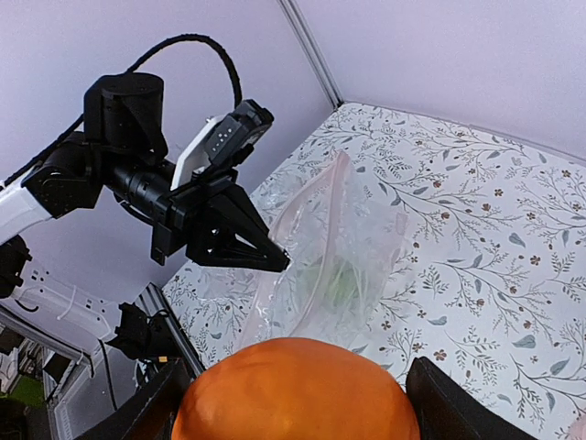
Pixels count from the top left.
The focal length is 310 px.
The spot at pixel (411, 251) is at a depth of 478 mm.
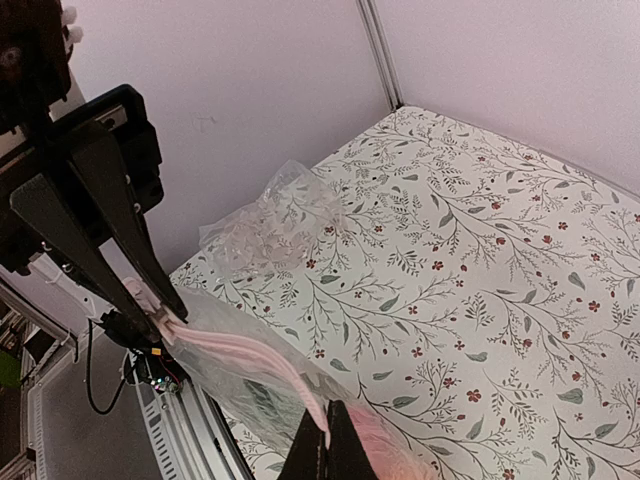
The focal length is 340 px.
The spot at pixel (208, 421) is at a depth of 433 mm.
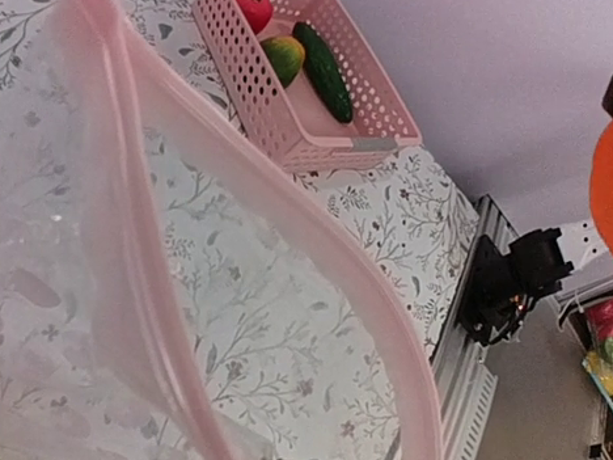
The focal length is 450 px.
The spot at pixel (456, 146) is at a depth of 754 mm.
